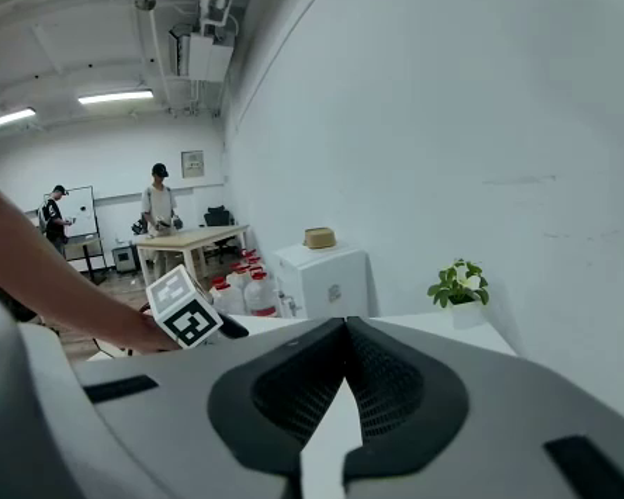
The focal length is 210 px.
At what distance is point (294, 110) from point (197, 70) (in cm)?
224.7

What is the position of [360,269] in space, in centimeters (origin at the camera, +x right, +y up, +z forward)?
(18.7, -8.0, 81.8)

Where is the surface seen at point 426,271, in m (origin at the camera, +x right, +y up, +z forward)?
(0.343, -0.078, 0.589)

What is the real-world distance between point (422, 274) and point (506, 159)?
0.41 meters

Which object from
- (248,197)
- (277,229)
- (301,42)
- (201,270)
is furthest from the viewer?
(201,270)

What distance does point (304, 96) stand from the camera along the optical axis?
3.201 ft

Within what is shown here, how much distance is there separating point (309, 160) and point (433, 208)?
2.465 feet

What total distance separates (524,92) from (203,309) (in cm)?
68.7

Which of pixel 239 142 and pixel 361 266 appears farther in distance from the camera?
pixel 239 142

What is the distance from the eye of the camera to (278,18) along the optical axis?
107.9cm

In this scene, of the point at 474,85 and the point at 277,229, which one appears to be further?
the point at 277,229

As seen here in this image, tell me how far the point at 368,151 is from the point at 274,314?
1.46 metres

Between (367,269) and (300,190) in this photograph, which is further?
(300,190)

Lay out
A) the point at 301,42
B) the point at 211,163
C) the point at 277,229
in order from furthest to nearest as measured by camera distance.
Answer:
the point at 211,163 → the point at 277,229 → the point at 301,42

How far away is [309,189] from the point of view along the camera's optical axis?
3.692ft

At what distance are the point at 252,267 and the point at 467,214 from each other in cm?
167.8

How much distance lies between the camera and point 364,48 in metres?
0.54

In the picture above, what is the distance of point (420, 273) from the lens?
61.0 cm

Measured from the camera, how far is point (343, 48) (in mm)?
625

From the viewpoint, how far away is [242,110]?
7.570ft

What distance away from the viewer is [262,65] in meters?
1.48

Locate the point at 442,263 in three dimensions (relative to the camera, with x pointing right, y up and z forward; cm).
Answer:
(36.3, -5.1, 53.4)

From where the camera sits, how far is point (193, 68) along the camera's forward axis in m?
1.98
